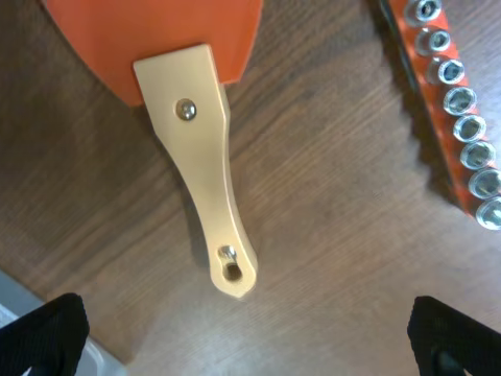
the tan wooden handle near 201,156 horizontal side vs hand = left
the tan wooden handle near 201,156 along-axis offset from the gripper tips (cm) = 7.8
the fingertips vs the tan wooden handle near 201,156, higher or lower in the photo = lower
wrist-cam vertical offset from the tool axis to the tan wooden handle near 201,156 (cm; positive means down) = -1.8
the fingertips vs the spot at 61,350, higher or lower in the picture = higher
